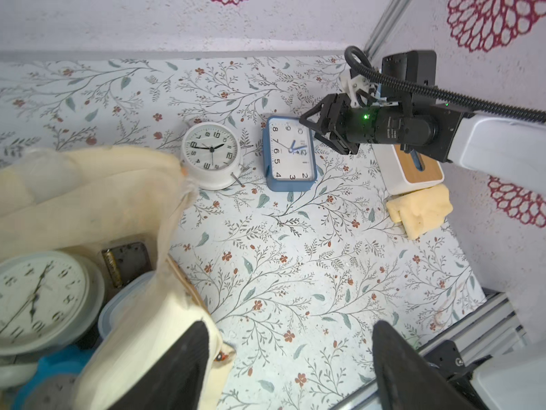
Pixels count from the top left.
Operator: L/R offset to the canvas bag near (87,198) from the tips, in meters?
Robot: Left 0.211 m
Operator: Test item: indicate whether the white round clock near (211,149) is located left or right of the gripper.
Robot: Left
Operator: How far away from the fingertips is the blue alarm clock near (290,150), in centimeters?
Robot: 40.2 cm
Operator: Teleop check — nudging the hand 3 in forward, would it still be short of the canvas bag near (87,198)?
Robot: Yes
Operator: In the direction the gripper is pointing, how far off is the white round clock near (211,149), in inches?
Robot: 13.5 in
